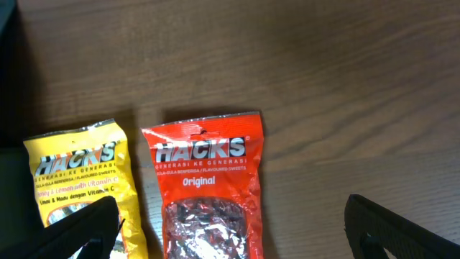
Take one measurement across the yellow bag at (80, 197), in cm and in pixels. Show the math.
Actual span ≈ 9.7 cm
Opposite edges: (39, 206), (134, 187)
Apparent span = √((134 − 39)² + (206 − 187)²) = 97 px
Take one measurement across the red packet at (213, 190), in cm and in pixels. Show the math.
Actual span ≈ 9.1 cm
Opposite edges: (162, 196), (258, 185)
Apparent span = √((258 − 162)² + (196 − 185)²) = 97 px
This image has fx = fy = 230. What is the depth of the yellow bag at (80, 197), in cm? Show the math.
Distance from the camera = focal length × actual span / apparent span = 230 × 9.7 / 97 = 23.0 cm
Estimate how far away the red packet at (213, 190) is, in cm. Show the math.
Distance from the camera = focal length × actual span / apparent span = 230 × 9.1 / 97 = 21.6 cm
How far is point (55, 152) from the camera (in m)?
0.243
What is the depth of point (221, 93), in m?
0.240
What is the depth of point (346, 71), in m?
0.228
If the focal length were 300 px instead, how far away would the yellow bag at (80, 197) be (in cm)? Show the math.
Distance from the camera = focal length × actual span / apparent span = 300 × 9.7 / 97 = 30.0 cm
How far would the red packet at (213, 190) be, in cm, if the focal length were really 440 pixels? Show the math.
Distance from the camera = focal length × actual span / apparent span = 440 × 9.1 / 97 = 41.3 cm
